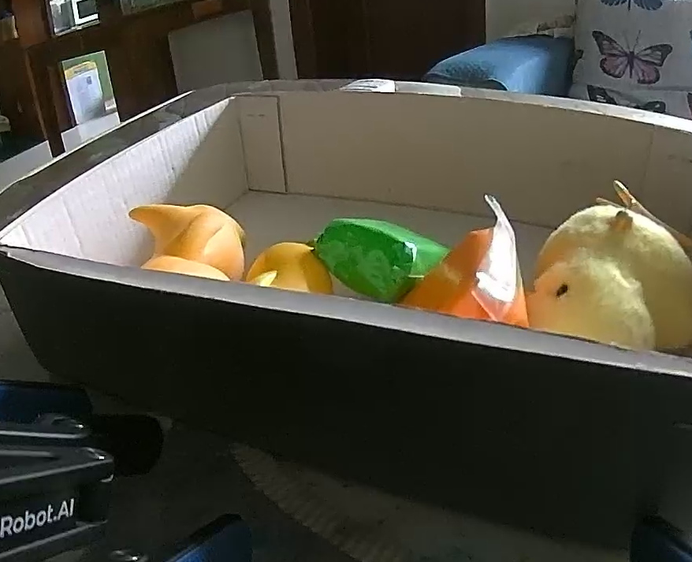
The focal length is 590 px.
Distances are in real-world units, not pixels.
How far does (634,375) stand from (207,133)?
293 millimetres

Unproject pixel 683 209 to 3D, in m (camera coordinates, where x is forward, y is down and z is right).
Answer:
(0.256, -0.041, 0.164)

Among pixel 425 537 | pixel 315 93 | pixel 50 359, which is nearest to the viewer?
pixel 425 537

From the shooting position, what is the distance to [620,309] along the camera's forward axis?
168 millimetres

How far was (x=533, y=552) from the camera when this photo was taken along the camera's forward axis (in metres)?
0.15

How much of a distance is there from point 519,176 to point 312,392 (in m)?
0.19

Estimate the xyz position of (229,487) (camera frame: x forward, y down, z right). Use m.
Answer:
(0.189, 0.069, -0.041)

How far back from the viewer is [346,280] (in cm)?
22.6

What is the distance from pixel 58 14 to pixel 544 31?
3.77 meters

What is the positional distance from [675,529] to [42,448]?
0.15m

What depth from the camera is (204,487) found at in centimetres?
19.0

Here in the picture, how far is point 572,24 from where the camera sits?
5.219 ft

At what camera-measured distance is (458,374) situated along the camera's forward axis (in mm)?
131

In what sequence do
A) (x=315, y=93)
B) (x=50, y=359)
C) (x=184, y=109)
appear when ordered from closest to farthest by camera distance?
1. (x=50, y=359)
2. (x=315, y=93)
3. (x=184, y=109)

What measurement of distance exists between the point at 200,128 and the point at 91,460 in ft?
0.85

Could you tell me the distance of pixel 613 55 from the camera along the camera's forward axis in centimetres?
140.1

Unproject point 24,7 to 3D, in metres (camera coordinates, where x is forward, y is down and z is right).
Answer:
(3.553, -2.113, -2.452)

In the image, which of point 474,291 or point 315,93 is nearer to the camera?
point 474,291

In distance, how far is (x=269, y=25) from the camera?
2.47 metres

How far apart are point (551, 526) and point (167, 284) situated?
0.427 feet

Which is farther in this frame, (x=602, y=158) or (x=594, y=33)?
(x=594, y=33)

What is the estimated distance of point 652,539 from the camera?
0.361 ft

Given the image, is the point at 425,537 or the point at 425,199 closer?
the point at 425,537
